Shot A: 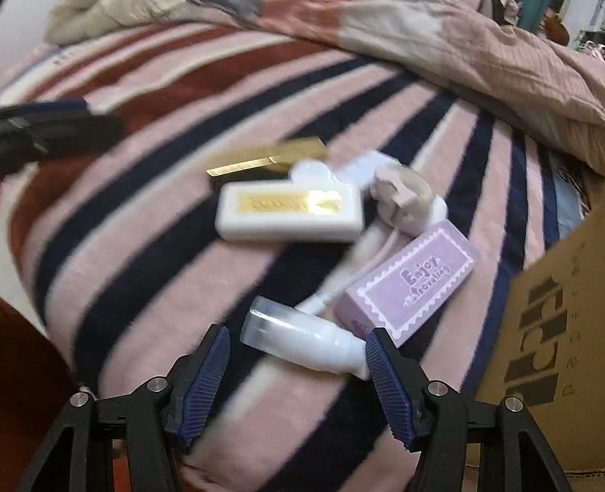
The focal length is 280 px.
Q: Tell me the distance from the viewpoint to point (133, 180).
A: 14.6 cm
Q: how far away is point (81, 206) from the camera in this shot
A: 13.2 cm
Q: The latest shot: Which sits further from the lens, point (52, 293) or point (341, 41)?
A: point (341, 41)
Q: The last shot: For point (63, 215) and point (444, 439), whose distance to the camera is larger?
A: point (63, 215)
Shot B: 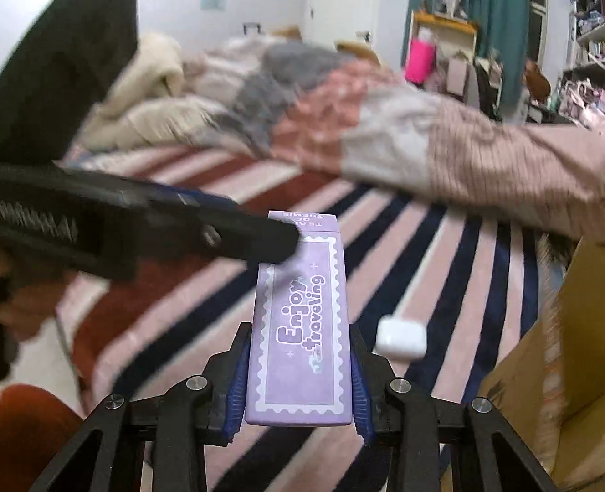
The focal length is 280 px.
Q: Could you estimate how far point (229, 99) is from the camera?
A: 61.6 cm
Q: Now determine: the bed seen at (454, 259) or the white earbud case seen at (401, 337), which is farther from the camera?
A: the bed
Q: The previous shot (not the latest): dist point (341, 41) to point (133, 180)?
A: 29.5 cm
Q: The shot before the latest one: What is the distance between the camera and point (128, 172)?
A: 14.8 cm
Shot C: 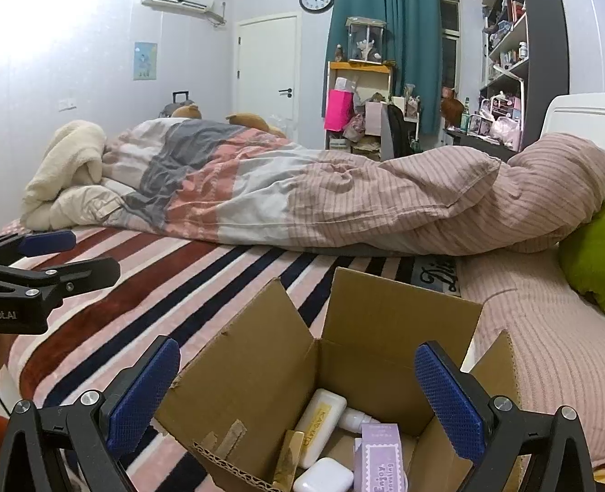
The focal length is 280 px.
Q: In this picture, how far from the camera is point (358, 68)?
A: 224.7 cm
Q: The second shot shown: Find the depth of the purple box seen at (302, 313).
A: 10.4 cm
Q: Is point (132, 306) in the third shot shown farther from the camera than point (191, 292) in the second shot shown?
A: yes
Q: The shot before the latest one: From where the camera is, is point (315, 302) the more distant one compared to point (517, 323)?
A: no
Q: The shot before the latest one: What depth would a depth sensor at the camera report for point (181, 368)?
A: 22.5 cm
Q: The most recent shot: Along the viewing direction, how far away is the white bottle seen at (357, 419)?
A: 24.3 cm
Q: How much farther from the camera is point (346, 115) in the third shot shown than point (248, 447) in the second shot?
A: 224.3 cm
